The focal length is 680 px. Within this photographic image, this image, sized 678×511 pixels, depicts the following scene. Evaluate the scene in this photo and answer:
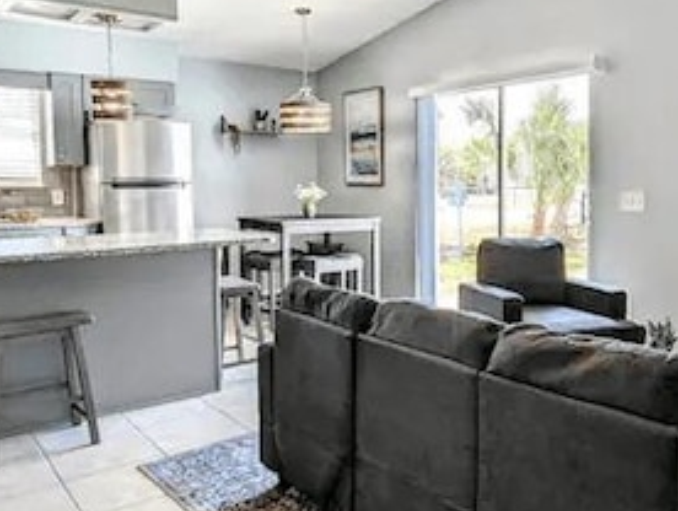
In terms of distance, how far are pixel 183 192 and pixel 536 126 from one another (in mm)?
3213

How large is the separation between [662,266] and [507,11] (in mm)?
2366

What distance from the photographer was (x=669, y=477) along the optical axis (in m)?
1.35

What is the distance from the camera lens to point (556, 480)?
1.59 metres

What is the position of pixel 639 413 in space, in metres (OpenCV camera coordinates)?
(0.65, 0.34, 1.42)

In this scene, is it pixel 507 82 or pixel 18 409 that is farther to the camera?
pixel 507 82

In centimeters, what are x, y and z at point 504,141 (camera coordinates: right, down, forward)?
(142, -97, 554)

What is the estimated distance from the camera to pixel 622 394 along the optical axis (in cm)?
145

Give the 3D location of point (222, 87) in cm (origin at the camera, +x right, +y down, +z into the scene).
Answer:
(-117, -180, 732)

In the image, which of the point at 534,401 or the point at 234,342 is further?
the point at 234,342

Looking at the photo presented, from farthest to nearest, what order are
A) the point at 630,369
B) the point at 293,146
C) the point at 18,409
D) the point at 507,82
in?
1. the point at 293,146
2. the point at 507,82
3. the point at 18,409
4. the point at 630,369

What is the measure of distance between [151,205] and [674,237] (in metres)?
4.32

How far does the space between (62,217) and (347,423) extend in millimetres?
4782

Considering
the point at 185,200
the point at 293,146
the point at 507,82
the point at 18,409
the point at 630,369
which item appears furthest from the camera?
the point at 293,146

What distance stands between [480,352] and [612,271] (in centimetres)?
304

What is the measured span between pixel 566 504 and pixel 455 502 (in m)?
0.42

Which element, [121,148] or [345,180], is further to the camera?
[345,180]

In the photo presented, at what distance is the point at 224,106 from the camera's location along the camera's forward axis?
24.1ft

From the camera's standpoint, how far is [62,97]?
6.18 meters

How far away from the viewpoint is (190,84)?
717cm

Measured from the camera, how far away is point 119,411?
3976 mm

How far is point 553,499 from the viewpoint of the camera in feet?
5.27

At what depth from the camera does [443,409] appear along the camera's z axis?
1945mm
